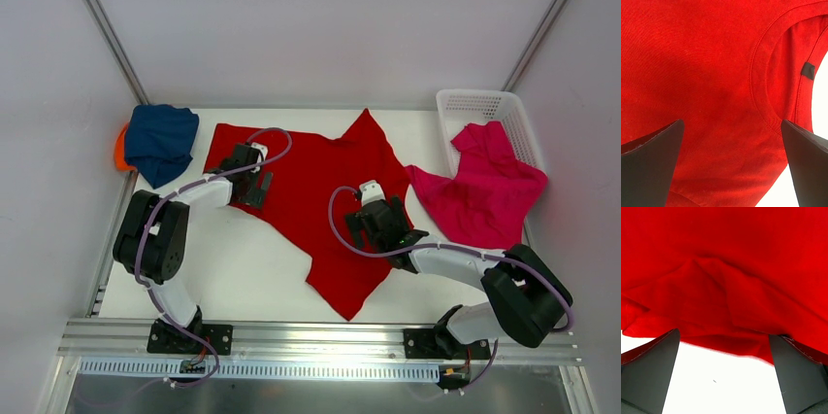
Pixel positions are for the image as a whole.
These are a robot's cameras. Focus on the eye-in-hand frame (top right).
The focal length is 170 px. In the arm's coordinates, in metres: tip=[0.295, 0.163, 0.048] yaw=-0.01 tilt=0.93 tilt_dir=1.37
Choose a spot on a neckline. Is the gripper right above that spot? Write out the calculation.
Neckline: at (763, 99)
Going straight down, the gripper lands at: (723, 122)
Offset right in the image ≈ 0.043 m
Offset up in the image ≈ 0.026 m
Image right, in the arm's axes = (cos(yaw), sin(yaw)) = (cos(-0.01), sin(-0.01)) = (1.000, -0.010)
Image up, in the arm's axes = (-sin(yaw), cos(yaw)) = (0.010, 1.000)
Move = offset right × image right + offset up × image up = 0.043 × (1.000, -0.010) + 0.026 × (0.010, 1.000) = (0.043, 0.026) m
Goal = tip + move = (0.295, 0.163) + (0.043, 0.026) = (0.338, 0.189) m
Distance to move = √(0.043² + 0.026²) = 0.050 m
Lined up (within 0.02 m)? 0.050 ≥ 0.02, so no
